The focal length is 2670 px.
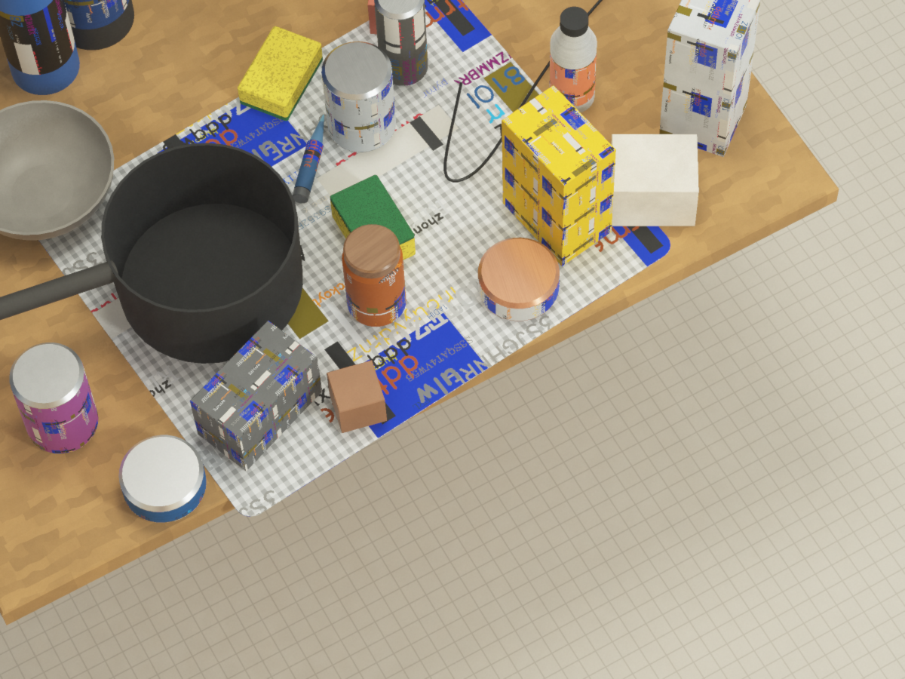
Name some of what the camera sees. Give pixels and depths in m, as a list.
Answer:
- can (359, 96): 2.784 m
- box (557, 175): 2.667 m

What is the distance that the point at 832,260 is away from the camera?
349.5 cm

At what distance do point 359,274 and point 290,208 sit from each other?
0.377 feet

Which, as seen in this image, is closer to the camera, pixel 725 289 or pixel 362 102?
pixel 362 102

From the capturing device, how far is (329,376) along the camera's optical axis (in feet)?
8.85

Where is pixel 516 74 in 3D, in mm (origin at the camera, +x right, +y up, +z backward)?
(70, 290, -2922)

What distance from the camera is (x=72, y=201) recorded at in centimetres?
285.3

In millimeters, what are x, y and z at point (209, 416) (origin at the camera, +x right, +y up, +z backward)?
(-242, -77, -2649)

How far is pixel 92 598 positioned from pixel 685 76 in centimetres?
104.8

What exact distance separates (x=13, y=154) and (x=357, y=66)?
39.1 cm

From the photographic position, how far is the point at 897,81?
3.62 metres

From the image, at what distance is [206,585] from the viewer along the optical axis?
10.818 feet

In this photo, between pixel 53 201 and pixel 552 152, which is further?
pixel 53 201

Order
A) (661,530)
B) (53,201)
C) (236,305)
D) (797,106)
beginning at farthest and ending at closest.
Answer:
(797,106), (661,530), (53,201), (236,305)

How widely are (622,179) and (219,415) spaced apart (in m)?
0.49

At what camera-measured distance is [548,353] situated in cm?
344.0

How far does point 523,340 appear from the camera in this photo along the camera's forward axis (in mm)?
2765

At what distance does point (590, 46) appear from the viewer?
280.7 centimetres
